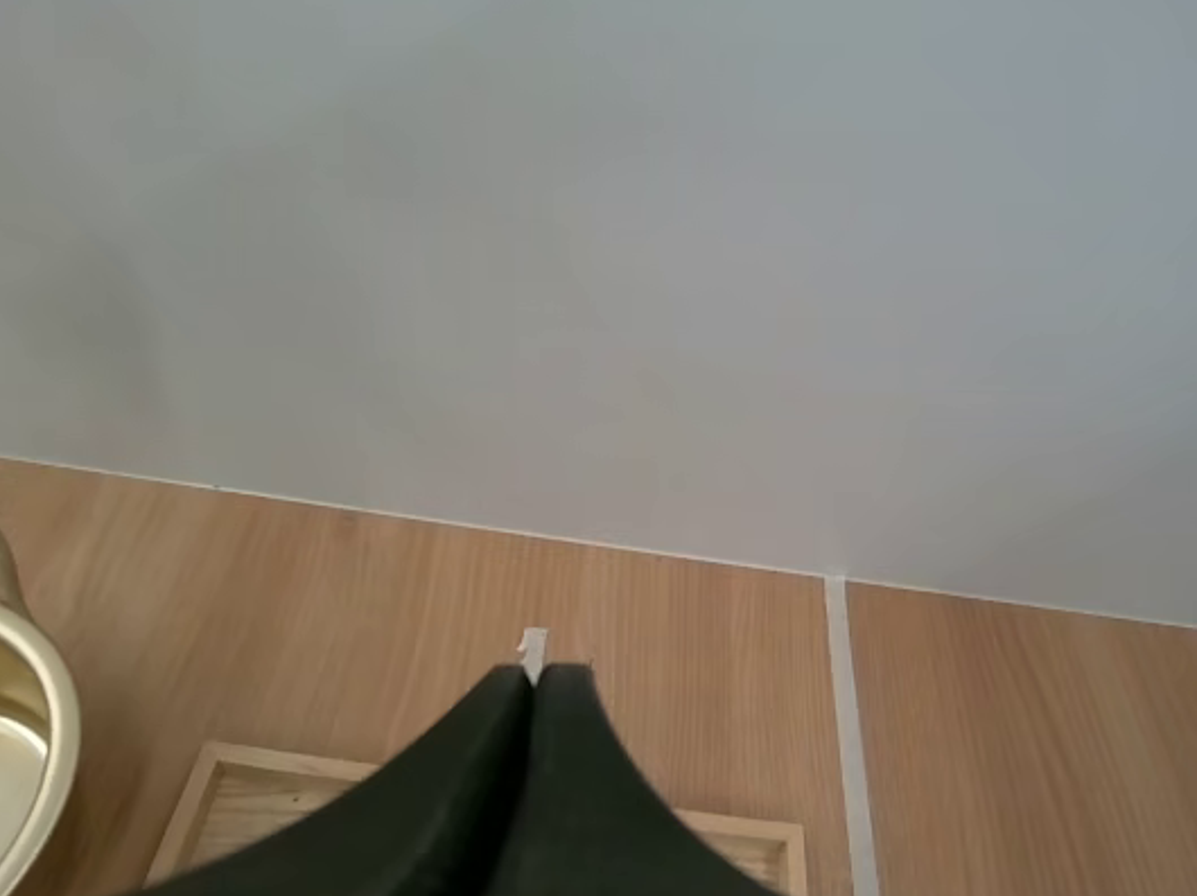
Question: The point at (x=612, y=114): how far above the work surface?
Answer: 25.9 centimetres.

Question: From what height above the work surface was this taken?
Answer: 40.0 centimetres.

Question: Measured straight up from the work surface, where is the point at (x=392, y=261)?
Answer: 18.1 centimetres.

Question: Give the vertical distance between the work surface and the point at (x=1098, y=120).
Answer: 28.5 centimetres.

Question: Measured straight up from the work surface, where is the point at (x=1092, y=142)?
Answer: 27.8 centimetres.

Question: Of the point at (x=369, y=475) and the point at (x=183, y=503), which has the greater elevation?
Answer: The point at (x=369, y=475).

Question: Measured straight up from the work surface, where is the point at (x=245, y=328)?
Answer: 13.0 centimetres.

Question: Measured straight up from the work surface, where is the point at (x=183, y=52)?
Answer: 25.6 centimetres.

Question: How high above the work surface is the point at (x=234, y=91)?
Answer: 24.4 centimetres.

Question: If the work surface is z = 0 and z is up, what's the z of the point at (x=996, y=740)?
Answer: 0.0 centimetres.

